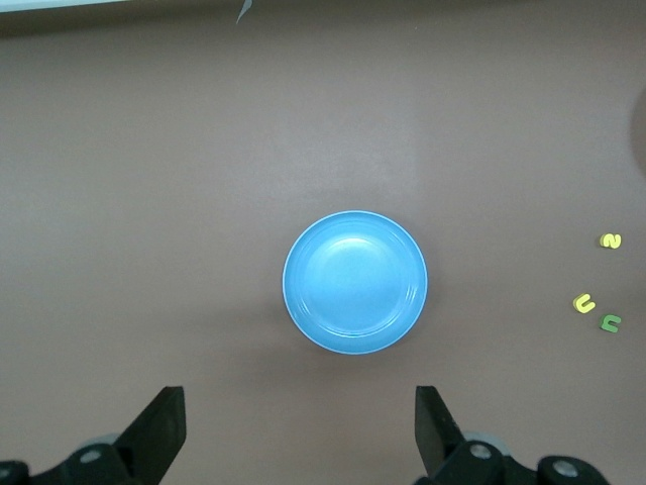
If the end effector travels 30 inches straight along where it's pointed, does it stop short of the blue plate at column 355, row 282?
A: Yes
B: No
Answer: B: No
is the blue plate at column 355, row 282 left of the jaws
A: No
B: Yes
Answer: A: No
